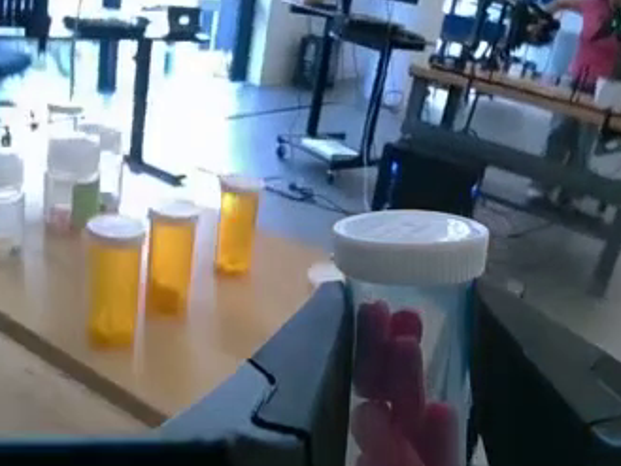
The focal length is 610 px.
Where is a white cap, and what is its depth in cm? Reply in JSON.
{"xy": [402, 246], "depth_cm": 9.5}
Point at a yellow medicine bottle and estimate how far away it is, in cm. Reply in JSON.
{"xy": [172, 217], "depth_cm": 30.9}
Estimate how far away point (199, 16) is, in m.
3.10
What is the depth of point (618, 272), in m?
3.23
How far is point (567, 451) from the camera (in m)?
0.06
